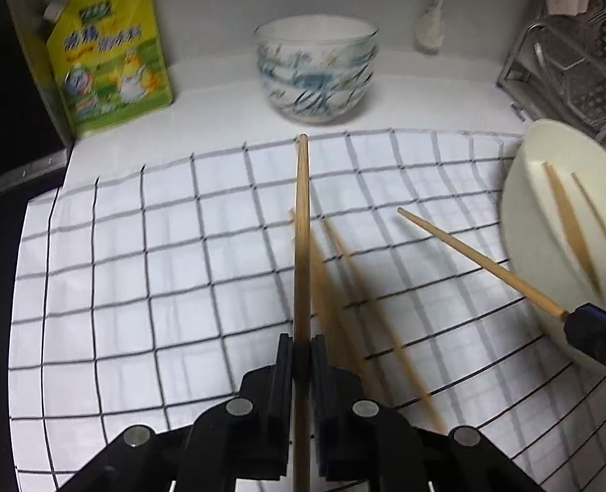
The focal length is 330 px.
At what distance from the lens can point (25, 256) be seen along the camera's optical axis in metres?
0.208

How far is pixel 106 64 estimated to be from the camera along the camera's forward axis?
0.267m

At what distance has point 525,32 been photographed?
1.177 feet

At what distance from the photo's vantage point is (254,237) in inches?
9.72

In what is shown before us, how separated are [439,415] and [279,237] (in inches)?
6.85

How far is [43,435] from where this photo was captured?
0.466 ft

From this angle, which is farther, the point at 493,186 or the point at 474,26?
the point at 474,26

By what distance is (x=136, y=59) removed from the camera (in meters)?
0.278

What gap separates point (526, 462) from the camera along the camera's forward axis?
0.164 metres

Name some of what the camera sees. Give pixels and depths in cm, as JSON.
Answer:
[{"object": "wooden chopstick", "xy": [300, 246], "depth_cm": 14.4}, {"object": "yellow-green refill pouch", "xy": [109, 58], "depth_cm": 26.5}, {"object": "checked cloth", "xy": [141, 267], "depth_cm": 22.4}]

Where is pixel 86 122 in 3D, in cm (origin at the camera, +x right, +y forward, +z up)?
(-24.4, 29.5, 14.4)

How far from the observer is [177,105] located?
33.8 centimetres

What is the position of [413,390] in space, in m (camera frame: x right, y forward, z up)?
(0.074, 0.195, -0.095)

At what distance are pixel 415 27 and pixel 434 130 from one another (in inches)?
7.69

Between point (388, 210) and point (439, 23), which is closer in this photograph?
point (388, 210)

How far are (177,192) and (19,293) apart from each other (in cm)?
16.4

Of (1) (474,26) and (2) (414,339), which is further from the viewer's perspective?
(1) (474,26)

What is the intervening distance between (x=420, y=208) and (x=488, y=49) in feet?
1.259
